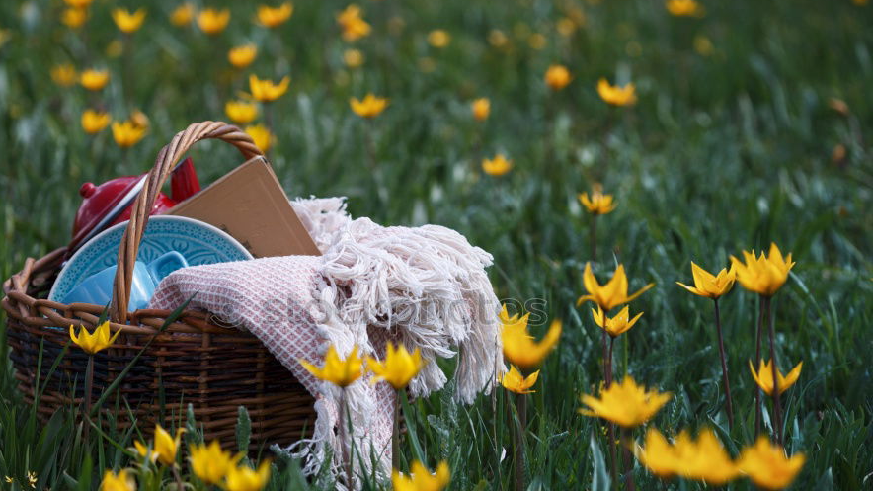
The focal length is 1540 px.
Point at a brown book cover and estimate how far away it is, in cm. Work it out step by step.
Position in the image: (252, 211)
Edge pixels: (202, 190), (319, 251)
Size in pixels = √((319 - 202)² + (251 - 190)²) = 132 px
Real size ≈ 16.6 cm
Depth = focal length · real size / size in pixels = 1540 · 16.6 / 132 = 193.7 cm
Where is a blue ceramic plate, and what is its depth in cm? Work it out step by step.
Position in the image: (150, 249)
Edge pixels: (61, 269), (237, 241)
Size in pixels = √((237 - 61)² + (269 - 241)²) = 178 px
Real size ≈ 22.1 cm
Depth = focal length · real size / size in pixels = 1540 · 22.1 / 178 = 191.2 cm
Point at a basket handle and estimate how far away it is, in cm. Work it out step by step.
Position in the image: (152, 192)
Edge pixels: (109, 316), (213, 122)
Size in pixels = √((213 - 109)² + (316 - 122)²) = 220 px
Real size ≈ 24.8 cm
Depth = focal length · real size / size in pixels = 1540 · 24.8 / 220 = 173.6 cm
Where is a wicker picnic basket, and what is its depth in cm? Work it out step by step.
Position in the image: (162, 353)
Edge pixels: (14, 276), (310, 424)
Size in pixels = √((310 - 14)² + (424 - 276)²) = 331 px
Real size ≈ 36.7 cm
Depth = focal length · real size / size in pixels = 1540 · 36.7 / 331 = 170.7 cm
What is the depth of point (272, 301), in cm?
166.1
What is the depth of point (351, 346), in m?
1.666
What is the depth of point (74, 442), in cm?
168.0
